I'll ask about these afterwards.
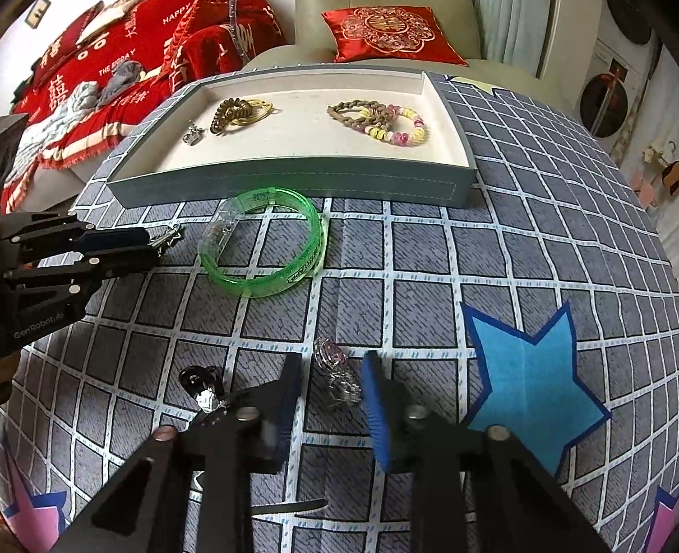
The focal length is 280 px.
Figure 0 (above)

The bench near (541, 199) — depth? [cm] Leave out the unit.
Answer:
18.6
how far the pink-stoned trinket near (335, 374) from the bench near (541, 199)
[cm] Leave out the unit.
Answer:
21.7
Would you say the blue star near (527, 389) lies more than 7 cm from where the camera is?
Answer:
yes
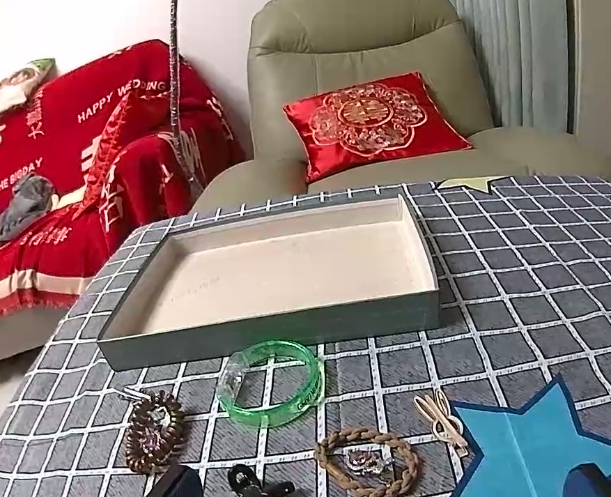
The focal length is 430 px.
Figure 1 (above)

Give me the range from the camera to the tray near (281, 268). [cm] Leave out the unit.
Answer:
44.0
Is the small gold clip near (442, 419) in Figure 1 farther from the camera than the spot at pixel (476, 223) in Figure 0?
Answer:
yes
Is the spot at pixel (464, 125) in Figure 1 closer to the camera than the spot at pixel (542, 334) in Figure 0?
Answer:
no
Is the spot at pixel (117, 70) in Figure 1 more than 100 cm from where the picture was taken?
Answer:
yes
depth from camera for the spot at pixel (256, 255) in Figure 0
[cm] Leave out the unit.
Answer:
16.1
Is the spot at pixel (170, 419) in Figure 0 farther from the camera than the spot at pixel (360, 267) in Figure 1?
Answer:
no
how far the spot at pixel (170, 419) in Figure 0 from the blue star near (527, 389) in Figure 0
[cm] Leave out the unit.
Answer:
19.0
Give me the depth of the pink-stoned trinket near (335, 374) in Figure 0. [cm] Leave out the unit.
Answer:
11.9
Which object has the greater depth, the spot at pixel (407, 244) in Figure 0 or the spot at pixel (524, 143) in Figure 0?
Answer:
spot at pixel (524, 143) in Figure 0
